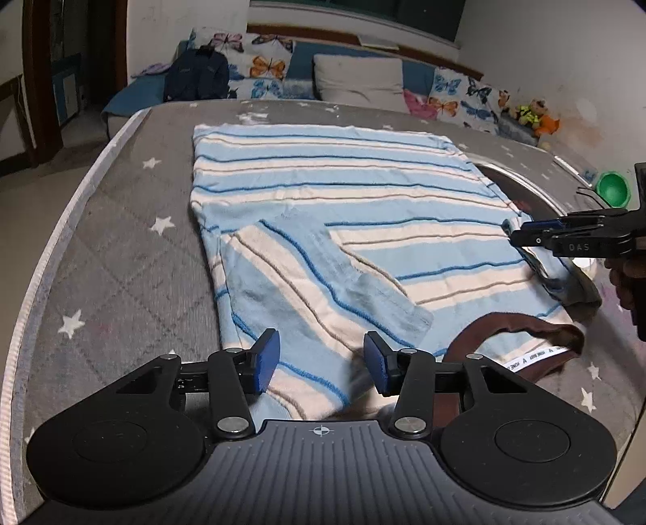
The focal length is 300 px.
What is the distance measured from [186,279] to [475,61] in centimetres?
308.9

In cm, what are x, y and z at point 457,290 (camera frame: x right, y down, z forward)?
(10.4, 1.9, 21.7)

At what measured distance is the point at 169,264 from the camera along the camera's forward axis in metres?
0.199

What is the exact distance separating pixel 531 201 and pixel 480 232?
234mm

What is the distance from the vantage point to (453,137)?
52.7cm

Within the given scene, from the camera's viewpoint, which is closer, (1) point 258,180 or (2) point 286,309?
(2) point 286,309

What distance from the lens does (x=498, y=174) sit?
1.470ft

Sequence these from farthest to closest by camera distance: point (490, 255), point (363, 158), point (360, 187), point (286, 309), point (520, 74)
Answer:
1. point (520, 74)
2. point (363, 158)
3. point (360, 187)
4. point (490, 255)
5. point (286, 309)

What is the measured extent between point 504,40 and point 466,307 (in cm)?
284.3

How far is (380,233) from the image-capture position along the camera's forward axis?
0.250 m

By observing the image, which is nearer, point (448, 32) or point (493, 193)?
point (493, 193)

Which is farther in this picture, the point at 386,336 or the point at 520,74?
the point at 520,74

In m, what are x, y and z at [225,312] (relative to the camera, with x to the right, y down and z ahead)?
(-0.055, 0.026, 0.164)

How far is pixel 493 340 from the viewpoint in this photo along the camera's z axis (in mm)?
189

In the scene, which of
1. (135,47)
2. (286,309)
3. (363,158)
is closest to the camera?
(286,309)

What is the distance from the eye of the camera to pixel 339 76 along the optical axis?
4.970ft

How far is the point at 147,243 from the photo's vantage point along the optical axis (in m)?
0.209

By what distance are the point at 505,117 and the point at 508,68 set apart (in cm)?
58.2

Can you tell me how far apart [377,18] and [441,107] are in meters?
1.085

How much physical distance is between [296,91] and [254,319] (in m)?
1.798

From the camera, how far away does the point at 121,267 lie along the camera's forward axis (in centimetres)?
18.8

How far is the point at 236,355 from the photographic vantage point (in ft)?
0.327

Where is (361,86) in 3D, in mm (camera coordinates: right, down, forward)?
(229, -1054, 1549)
